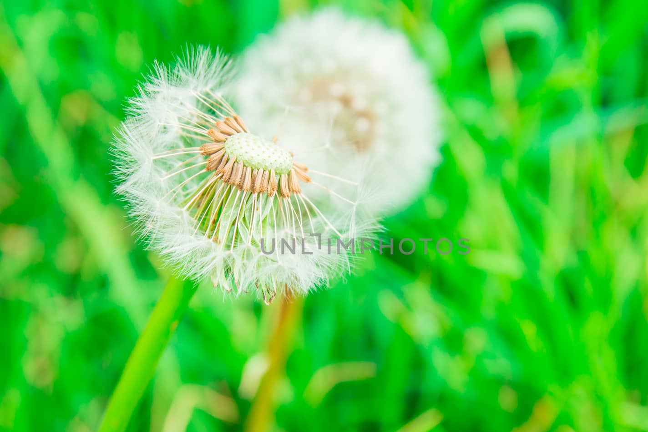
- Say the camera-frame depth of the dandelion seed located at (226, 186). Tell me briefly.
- About 0.091 m from the camera.
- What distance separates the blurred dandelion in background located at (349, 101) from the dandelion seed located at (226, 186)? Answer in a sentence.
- The distance is about 0.078 m.
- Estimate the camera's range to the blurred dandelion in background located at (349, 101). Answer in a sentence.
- I'd estimate 0.163 m.
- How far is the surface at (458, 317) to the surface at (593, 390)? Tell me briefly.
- ~0.042 m
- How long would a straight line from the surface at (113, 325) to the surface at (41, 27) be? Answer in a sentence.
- I'd say 0.089 m.
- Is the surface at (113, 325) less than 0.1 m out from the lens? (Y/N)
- N
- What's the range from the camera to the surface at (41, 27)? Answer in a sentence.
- It's about 0.198 m away.
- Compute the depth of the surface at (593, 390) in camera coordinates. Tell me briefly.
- Somewhere near 0.187 m.
